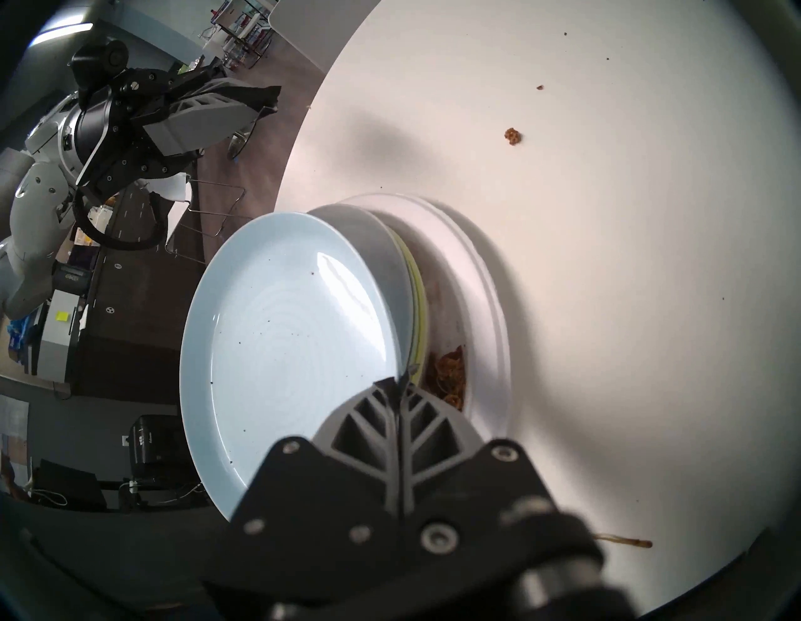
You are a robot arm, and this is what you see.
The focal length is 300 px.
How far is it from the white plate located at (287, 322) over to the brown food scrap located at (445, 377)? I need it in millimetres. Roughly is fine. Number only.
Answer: 101
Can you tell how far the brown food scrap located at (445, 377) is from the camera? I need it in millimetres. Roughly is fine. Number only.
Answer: 159
